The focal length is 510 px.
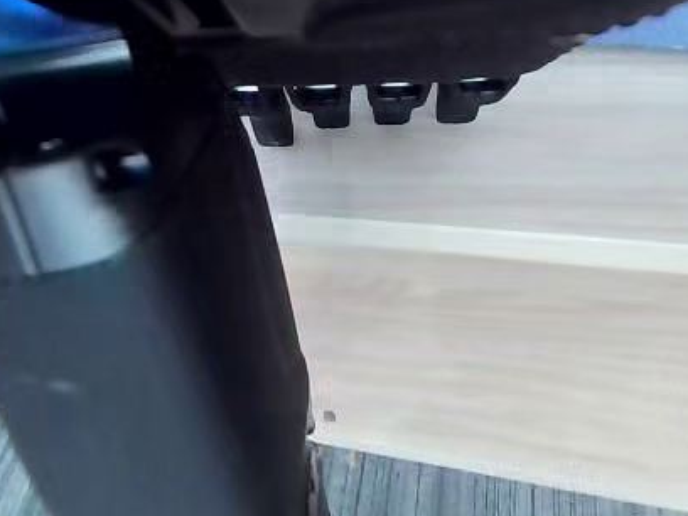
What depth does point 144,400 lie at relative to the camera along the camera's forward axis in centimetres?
6.1

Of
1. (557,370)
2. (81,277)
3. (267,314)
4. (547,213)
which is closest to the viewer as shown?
(81,277)

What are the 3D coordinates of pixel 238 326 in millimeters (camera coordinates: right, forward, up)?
(-14, 67, -9)

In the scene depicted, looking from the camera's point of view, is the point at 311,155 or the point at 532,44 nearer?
the point at 532,44

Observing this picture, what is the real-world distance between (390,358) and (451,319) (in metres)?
0.07

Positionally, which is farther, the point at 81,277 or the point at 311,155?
the point at 311,155

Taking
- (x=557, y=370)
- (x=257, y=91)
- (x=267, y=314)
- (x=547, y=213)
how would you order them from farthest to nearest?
1. (x=557, y=370)
2. (x=547, y=213)
3. (x=257, y=91)
4. (x=267, y=314)

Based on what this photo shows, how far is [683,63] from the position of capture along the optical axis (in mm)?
156

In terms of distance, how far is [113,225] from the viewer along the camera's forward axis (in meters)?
0.05

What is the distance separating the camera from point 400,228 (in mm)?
155

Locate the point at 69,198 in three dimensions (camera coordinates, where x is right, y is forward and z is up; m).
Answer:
(-0.027, 0.050, 0.006)

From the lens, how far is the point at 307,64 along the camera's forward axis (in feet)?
0.22

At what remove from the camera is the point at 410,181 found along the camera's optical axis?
160mm

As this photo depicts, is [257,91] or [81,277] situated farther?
[257,91]

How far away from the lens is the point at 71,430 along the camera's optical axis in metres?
0.06

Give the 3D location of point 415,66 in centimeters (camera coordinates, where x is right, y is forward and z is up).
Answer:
(1.0, 7.2, 2.8)

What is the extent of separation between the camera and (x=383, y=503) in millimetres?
468

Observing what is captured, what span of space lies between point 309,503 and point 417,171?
10.3 cm

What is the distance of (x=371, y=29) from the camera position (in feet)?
0.18

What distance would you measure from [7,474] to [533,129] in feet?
2.20

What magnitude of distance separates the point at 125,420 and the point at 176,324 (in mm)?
13
